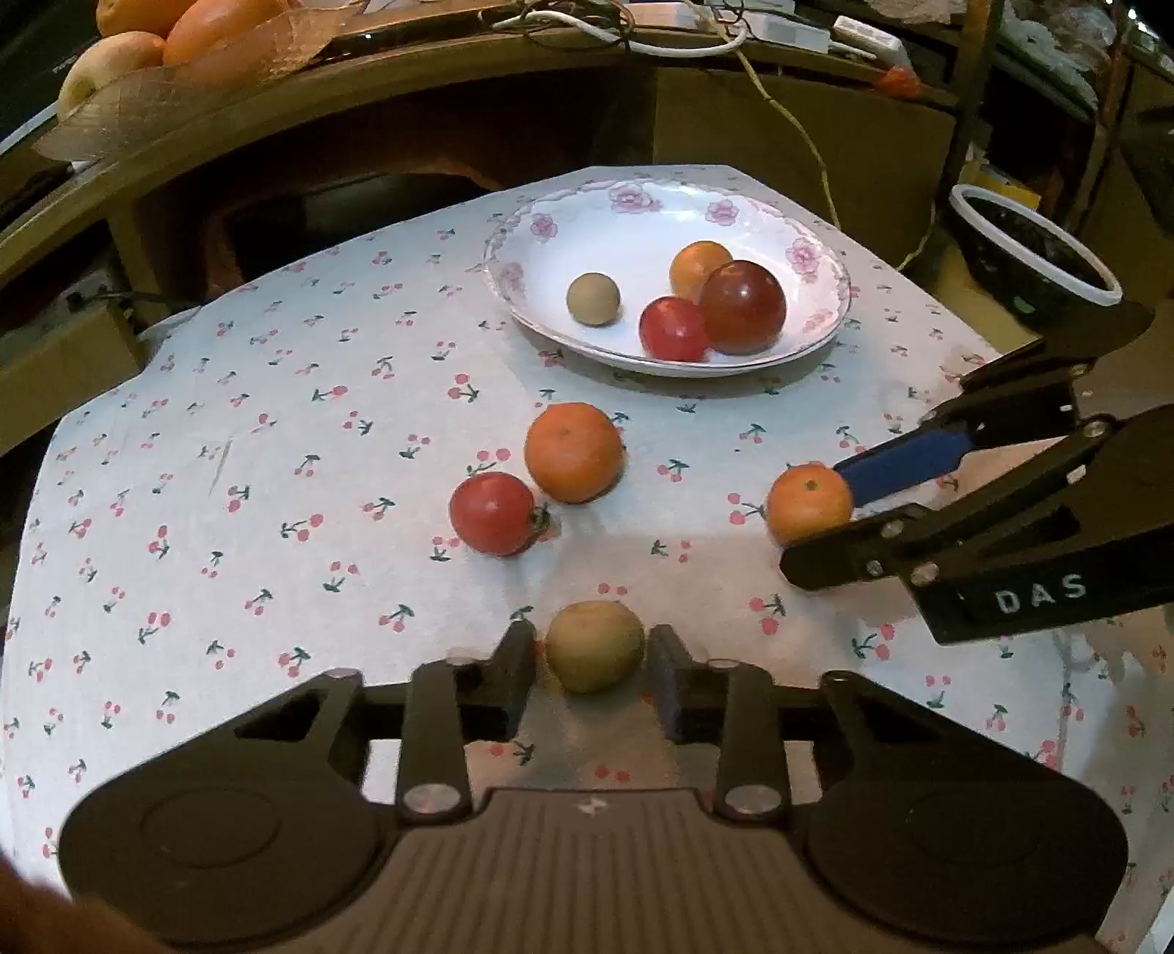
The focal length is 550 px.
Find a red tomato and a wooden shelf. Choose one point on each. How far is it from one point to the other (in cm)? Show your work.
Red tomato: pixel (493, 511), depth ≈ 17.0 cm
Wooden shelf: pixel (367, 81), depth ≈ 23.0 cm
Offset in the image plane ≈ 27.4 cm
Depth offset = 23.0 - 17.0 = 6.0 cm
Total distance = √(offset in the image plane² + depth offset²) = √(27.4² + 6.0²) = 28.0 cm
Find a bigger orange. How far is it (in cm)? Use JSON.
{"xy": [574, 452], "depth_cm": 18.1}
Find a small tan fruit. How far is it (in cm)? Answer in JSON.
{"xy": [595, 646], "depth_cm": 13.8}
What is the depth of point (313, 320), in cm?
26.6
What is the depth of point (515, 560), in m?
0.183
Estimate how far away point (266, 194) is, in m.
0.299
